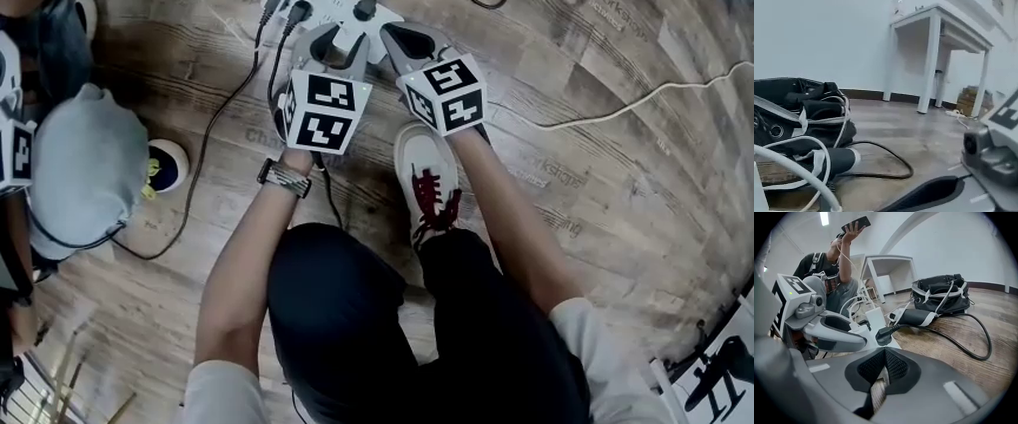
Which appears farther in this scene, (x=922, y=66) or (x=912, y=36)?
(x=922, y=66)

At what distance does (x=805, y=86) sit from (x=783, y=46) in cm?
79.6

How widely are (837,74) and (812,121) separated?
3.834 feet

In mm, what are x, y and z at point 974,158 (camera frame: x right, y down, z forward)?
(83, 41, 133)

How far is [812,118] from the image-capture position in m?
0.296

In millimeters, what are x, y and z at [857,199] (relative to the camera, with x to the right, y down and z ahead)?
(-35, 136, 193)

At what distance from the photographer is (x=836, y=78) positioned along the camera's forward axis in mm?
1370

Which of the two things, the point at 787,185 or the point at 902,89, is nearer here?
the point at 787,185

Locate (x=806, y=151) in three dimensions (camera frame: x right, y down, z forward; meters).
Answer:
(-0.156, 0.084, 0.262)

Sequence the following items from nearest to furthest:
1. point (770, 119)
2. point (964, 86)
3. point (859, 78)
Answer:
point (770, 119) < point (859, 78) < point (964, 86)

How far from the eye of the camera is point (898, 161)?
1.154 feet

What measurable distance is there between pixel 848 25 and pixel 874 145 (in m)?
1.282

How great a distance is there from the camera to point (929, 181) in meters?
0.143

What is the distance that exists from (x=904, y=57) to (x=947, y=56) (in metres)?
0.611

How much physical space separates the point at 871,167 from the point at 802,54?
1.249m

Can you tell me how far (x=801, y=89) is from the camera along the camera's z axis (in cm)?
60.7

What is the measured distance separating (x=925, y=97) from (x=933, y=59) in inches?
10.55

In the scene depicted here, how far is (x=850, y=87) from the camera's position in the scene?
4.780 feet

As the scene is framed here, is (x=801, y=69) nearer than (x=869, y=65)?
Yes

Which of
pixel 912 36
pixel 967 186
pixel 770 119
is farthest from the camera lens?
pixel 912 36

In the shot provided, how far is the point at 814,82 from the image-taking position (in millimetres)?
590

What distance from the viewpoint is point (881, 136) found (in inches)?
20.11

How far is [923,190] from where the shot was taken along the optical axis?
138 millimetres
